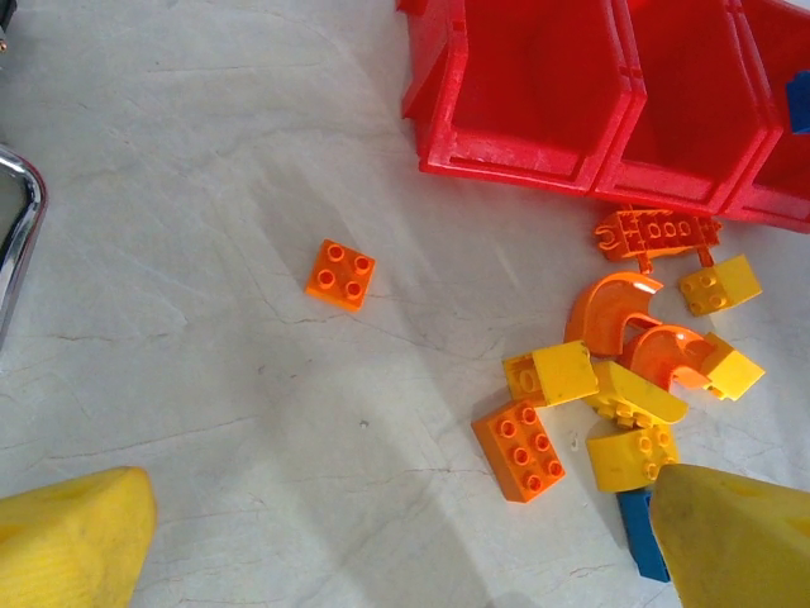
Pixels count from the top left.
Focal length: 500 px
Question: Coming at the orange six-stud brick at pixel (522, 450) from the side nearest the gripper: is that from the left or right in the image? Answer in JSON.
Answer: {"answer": "left"}

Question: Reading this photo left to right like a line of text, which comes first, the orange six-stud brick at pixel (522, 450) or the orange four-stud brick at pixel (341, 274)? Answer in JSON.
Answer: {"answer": "the orange four-stud brick"}

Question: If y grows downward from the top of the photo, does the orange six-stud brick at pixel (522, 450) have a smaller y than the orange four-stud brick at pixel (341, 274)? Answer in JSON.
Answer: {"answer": "no"}

